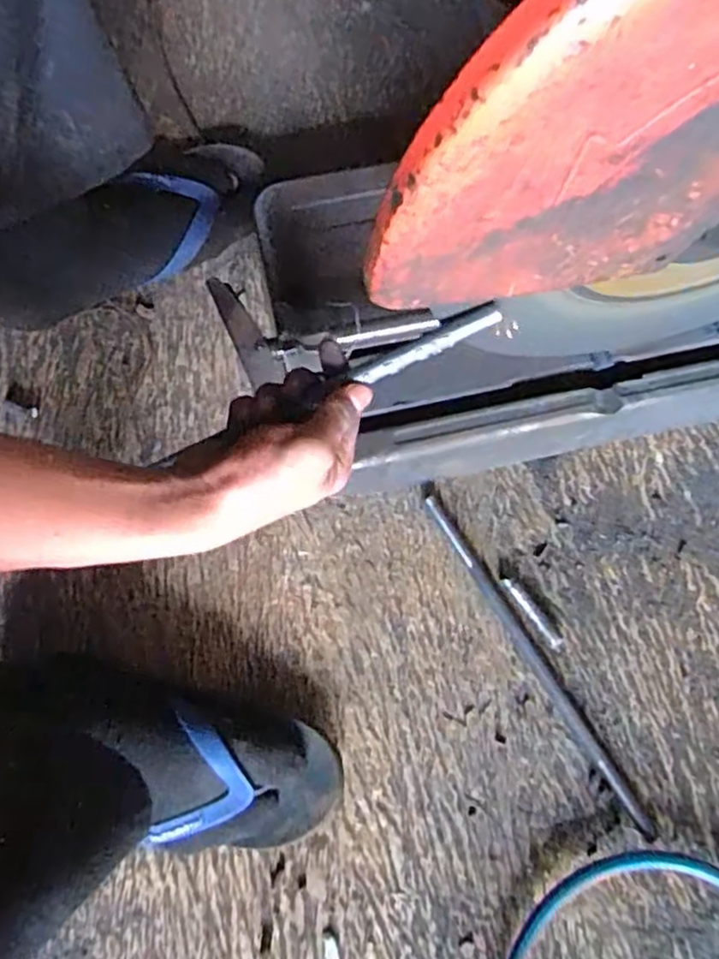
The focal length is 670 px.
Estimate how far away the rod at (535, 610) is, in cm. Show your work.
Opposite edges: (505, 577), (561, 648)
True span ~ 7.2 cm
Span in the image = sqrt((561 - 505)**2 + (648 - 577)**2) = 90 px
Distance from the camera = focal length * true span / span in the image = 670 * 7.2 / 90 = 53.6 cm
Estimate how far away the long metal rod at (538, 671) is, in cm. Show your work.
Opposite edges: (423, 486), (651, 841)
True span ~ 33.2 cm
Span in the image = sqrt((651 - 423)**2 + (841 - 486)**2) = 422 px
Distance from the camera = focal length * true span / span in the image = 670 * 33.2 / 422 = 52.7 cm
